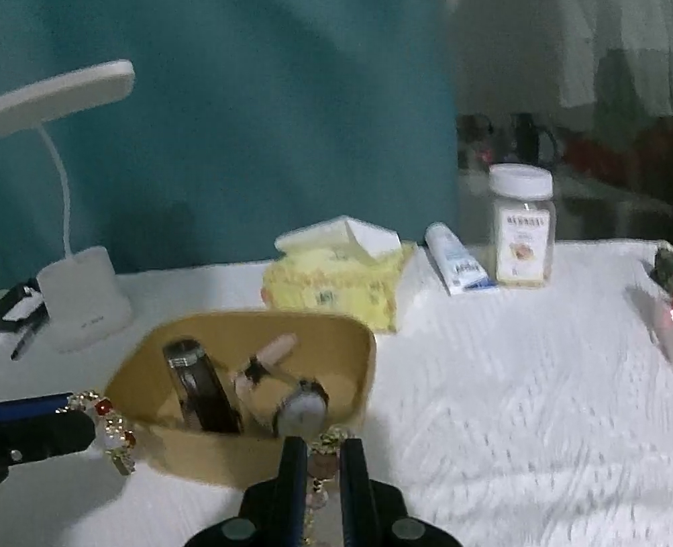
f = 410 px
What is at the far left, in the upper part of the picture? It is the head of a white desk lamp.
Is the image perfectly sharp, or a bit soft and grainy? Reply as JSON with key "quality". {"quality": "a bit soft and grainy"}
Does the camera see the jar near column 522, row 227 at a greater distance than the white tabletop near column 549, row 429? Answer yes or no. yes
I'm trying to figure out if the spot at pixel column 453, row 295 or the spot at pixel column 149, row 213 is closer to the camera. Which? spot at pixel column 453, row 295
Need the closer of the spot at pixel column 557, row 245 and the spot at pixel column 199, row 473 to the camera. spot at pixel column 199, row 473
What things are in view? A white lamp, a tan bin holding a watch and other items, a yellow tissue pack, a tube, a lidded jar, beaded jewellery and black gripper jaws are in view on or above a white cloth.
